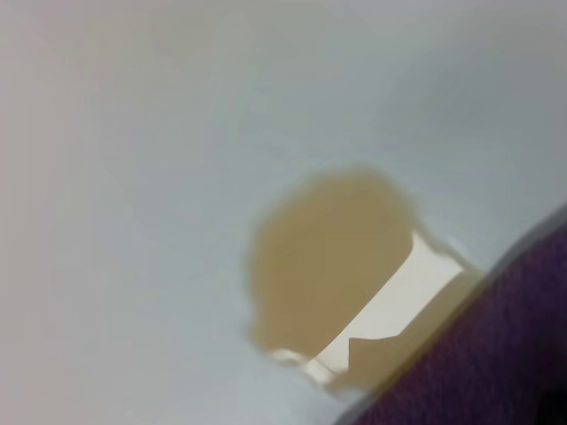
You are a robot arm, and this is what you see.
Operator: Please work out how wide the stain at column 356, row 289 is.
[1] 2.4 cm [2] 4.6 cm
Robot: [2]
